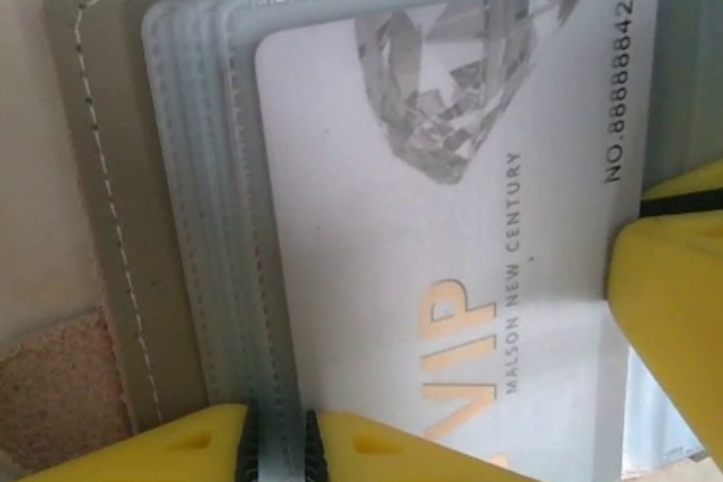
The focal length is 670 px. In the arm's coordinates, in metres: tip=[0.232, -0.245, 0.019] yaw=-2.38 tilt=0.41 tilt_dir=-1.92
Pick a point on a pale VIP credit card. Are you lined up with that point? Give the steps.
Pale VIP credit card: at (454, 143)
Where the gripper would land: (284, 441)
Offset right in the image ≈ 0.020 m
Offset up in the image ≈ 0.042 m
Image right, in the arm's axes = (cos(yaw), sin(yaw)) = (cos(-2.38), sin(-2.38)) = (-0.724, -0.690)
Image up, in the arm's axes = (-sin(yaw), cos(yaw)) = (0.690, -0.724)
Move = offset right * image right + offset up * image up = 0.020 * (-0.724, -0.690) + 0.042 * (0.690, -0.724) = (0.014, -0.044) m
New position = tip + move = (0.232, -0.245) + (0.014, -0.044) = (0.246, -0.289) m
Distance to move = sqrt(0.014^2 + (-0.044)^2) = 0.046 m
Lined up (within 0.02 m)? 0.046 >= 0.02, so no
